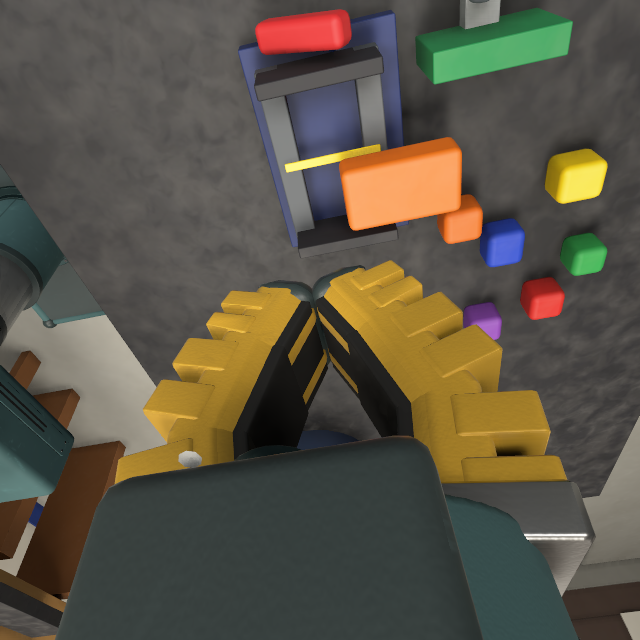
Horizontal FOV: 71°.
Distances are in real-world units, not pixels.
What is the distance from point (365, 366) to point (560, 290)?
66.4 centimetres

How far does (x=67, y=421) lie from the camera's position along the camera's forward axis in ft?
6.579

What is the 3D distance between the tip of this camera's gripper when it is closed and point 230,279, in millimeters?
556

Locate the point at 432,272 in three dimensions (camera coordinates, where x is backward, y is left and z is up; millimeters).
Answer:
(-679, -171, 72)

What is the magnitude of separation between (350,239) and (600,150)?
34.0 centimetres

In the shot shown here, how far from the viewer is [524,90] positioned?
1.678 feet

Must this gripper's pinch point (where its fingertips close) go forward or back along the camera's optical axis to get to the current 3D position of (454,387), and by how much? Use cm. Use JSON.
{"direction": "back", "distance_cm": 4.2}

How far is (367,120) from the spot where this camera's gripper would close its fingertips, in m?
0.419

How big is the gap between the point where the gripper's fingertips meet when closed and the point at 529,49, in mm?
427

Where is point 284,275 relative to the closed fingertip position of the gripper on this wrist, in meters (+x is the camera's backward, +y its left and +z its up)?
(-0.537, 0.054, 0.071)

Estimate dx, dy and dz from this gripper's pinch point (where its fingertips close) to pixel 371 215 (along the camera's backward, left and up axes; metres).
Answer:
(-0.379, -0.058, 0.124)

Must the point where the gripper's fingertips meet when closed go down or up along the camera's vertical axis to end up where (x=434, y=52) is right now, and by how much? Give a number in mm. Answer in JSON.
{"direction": "up", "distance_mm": 251}

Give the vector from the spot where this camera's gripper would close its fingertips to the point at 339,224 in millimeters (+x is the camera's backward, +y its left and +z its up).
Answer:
(-434, -24, 125)

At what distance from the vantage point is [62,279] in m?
1.079

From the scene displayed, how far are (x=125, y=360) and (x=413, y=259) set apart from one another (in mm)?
1673

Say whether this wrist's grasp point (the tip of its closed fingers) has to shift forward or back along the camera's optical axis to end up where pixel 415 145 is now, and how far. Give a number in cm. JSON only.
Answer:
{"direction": "forward", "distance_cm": 36.0}

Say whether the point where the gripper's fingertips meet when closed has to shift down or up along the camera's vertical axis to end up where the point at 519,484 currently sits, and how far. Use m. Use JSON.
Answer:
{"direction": "down", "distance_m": 0.021}

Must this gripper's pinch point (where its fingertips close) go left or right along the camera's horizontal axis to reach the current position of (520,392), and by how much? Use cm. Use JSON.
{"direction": "right", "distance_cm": 3.7}

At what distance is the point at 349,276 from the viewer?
0.397 ft

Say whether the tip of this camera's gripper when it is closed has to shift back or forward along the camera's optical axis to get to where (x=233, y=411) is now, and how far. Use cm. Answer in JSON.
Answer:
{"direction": "back", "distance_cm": 3.4}
